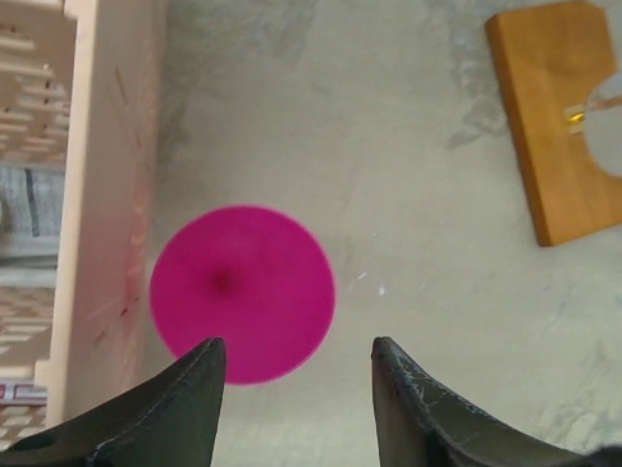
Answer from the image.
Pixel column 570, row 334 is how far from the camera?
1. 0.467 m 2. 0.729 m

1

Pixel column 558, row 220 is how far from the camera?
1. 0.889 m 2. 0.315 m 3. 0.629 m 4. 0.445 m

4

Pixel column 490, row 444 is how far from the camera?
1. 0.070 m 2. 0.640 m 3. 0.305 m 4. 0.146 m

1

